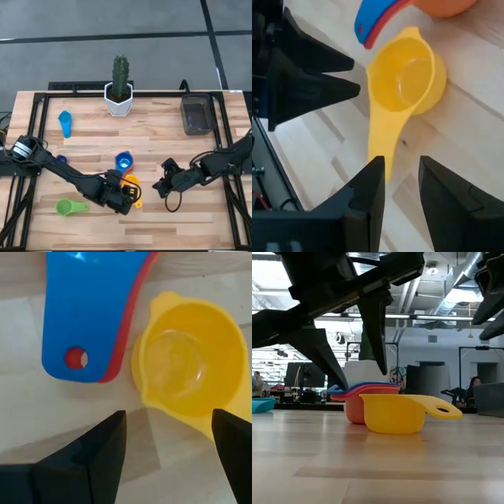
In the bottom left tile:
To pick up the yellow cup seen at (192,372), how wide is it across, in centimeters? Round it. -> The estimated width of the yellow cup seen at (192,372) is 8 centimetres.
